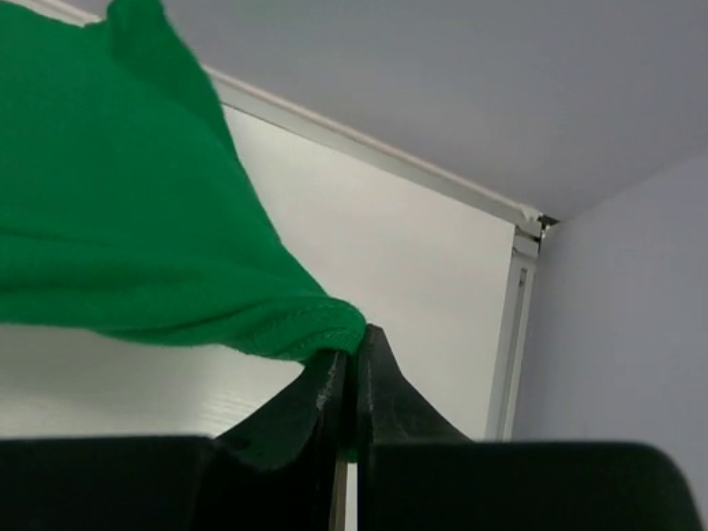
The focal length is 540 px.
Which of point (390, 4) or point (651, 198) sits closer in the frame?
point (390, 4)

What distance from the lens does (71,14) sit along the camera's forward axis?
52.5cm

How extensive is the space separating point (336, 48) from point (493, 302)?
0.312 meters

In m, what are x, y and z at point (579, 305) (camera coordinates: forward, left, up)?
(0.573, -0.244, -0.043)

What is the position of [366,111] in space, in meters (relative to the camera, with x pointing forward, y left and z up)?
(0.562, -0.013, 0.160)

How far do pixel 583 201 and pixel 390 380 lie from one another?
1.890 ft

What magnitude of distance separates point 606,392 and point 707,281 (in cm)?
13.6

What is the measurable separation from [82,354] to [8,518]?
0.465 meters

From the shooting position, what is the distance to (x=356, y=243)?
561 millimetres

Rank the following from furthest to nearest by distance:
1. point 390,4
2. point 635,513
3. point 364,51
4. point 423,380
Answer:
point 423,380, point 364,51, point 390,4, point 635,513

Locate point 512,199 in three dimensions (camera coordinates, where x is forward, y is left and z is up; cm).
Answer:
(64.6, -19.2, 7.9)

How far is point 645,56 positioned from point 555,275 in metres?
0.284

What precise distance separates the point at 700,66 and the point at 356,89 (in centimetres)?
29.6

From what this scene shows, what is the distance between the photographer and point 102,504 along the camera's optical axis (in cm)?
3.2

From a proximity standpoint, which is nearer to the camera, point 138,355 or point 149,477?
point 149,477

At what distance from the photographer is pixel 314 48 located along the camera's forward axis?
49.5 centimetres

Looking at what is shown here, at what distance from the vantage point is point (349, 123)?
58.8 cm

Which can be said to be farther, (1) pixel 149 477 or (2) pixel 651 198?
(2) pixel 651 198

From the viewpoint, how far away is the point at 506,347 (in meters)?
0.604

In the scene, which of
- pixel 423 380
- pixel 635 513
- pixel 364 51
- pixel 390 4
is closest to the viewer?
pixel 635 513

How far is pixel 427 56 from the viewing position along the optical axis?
0.469 m

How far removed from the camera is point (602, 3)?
376mm

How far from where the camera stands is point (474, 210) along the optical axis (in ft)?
2.054
